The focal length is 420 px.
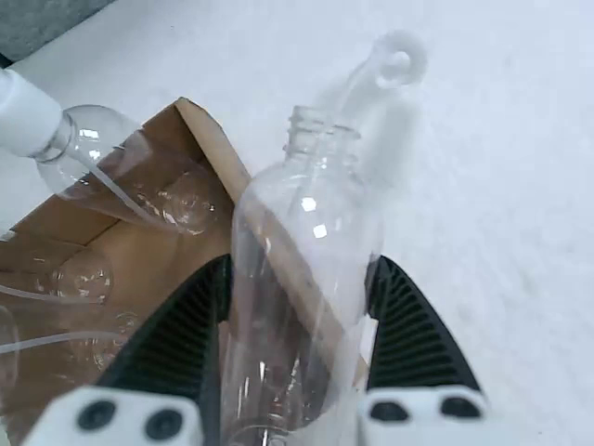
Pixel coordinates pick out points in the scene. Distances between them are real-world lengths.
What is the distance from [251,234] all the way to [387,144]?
0.395ft

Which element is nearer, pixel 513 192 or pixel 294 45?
pixel 513 192

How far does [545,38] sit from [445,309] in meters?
0.150

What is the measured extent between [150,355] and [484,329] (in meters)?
0.153

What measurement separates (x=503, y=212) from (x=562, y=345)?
0.063 metres

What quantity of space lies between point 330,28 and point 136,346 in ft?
0.751

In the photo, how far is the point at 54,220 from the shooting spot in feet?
0.803

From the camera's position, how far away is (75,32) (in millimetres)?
333

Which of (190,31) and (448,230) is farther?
(190,31)

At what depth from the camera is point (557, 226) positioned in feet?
0.631

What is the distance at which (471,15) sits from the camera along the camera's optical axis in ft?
0.764

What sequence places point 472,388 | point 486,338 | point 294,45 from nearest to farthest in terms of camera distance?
point 472,388
point 486,338
point 294,45

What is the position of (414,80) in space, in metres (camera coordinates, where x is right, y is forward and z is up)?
(0.060, 0.231, 0.079)

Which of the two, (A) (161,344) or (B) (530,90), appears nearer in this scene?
(A) (161,344)

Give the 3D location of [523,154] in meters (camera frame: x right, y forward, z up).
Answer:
(0.106, 0.205, 0.033)

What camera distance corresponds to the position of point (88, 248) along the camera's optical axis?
0.895ft

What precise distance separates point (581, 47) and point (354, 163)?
0.416 feet

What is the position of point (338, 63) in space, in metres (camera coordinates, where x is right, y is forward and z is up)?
(0.019, 0.250, 0.095)

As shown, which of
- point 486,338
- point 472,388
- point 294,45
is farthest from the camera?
point 294,45

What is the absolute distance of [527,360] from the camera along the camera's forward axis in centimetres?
18.2

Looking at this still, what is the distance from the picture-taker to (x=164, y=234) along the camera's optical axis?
25.6 cm

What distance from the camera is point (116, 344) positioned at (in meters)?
0.243

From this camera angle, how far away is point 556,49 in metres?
0.214
